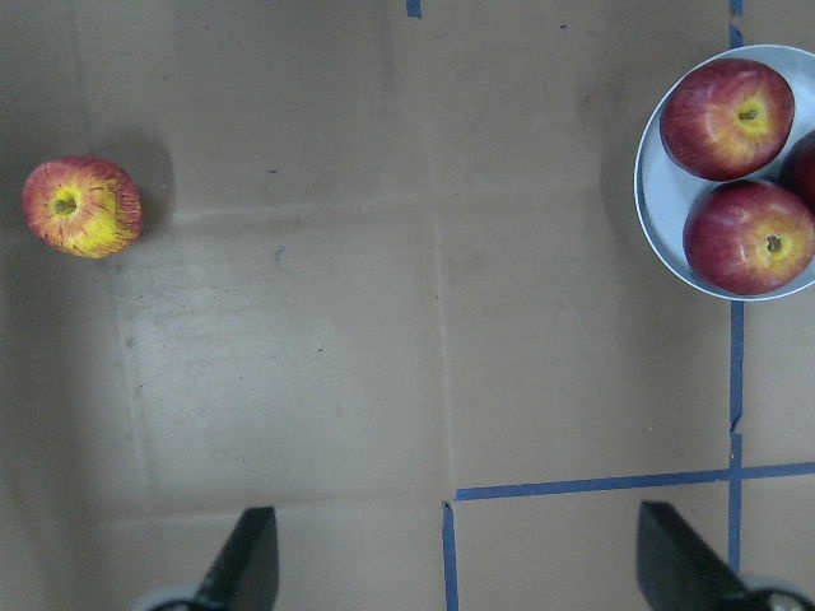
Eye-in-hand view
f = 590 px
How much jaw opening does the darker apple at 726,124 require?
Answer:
about 77 mm
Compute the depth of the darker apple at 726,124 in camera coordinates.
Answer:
about 371 mm
